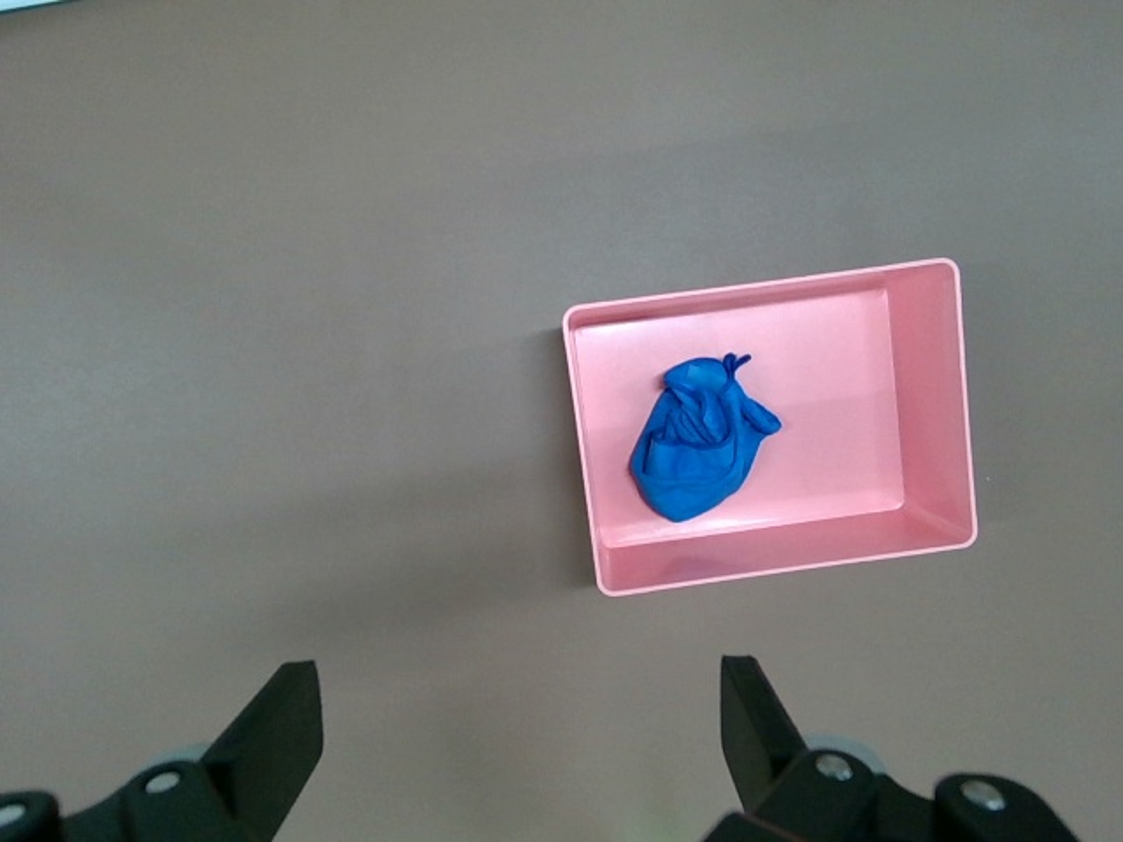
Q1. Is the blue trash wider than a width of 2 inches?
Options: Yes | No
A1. Yes

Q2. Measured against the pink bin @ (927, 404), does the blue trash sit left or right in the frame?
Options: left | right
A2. left

